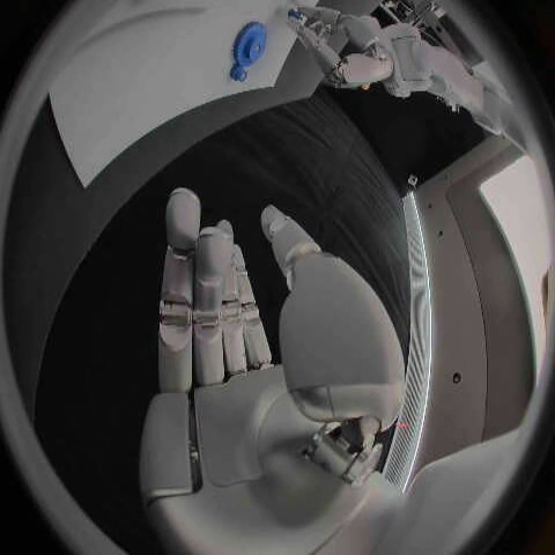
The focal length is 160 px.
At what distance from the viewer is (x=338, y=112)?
1.70m

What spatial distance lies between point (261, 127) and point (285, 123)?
10.78 inches

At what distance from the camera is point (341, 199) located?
108.4cm

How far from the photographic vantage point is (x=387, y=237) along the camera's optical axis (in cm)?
137.5

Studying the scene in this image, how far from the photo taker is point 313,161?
1041 millimetres

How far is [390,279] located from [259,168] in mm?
1333

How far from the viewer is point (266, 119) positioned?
922 mm

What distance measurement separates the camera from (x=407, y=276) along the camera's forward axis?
146.5cm

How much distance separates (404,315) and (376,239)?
2.269ft

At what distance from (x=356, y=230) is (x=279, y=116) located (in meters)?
0.97

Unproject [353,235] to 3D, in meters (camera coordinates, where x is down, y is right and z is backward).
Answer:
(-0.245, 0.598, -1.043)

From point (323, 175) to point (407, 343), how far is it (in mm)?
1520

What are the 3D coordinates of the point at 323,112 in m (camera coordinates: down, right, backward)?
(-1.593, 0.615, -1.423)

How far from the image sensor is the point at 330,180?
1075 mm

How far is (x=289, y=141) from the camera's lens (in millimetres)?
970

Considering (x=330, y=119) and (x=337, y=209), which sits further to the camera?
(x=330, y=119)

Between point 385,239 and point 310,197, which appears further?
point 385,239

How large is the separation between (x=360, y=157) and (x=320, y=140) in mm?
779

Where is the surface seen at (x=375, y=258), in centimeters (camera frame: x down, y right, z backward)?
(-12.2, 86.0, -113.0)

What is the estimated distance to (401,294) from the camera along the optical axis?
50.08 inches
